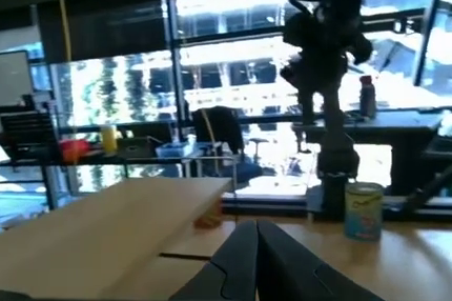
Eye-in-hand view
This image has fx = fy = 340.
Query: How long is the can @ (364, 194) please? Tell me briefly.
Result: 10.7 cm end to end.
Query: how wide the can @ (364, 194) is? Tell me briefly.
Result: My estimate is 6.5 cm.
Query: What's the camera's distance to the can @ (364, 194)? Tell me briefly.
Result: 61.7 cm from the camera.
